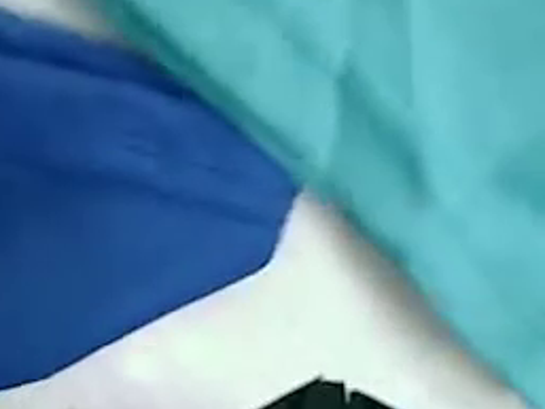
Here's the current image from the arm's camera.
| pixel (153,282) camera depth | 172 mm |
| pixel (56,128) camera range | 165 mm |
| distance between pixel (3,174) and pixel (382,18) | 68 mm |
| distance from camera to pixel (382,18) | 160 mm |
